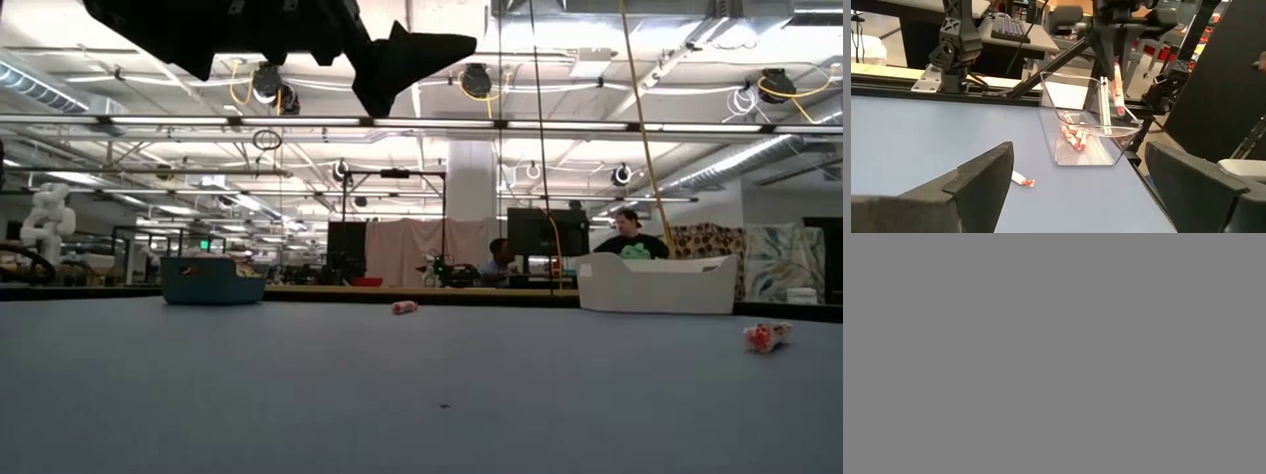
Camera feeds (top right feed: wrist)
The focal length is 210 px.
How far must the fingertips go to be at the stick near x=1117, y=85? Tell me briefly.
23.5 centimetres in a straight line.
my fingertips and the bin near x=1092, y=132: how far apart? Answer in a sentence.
It's 21.4 centimetres.
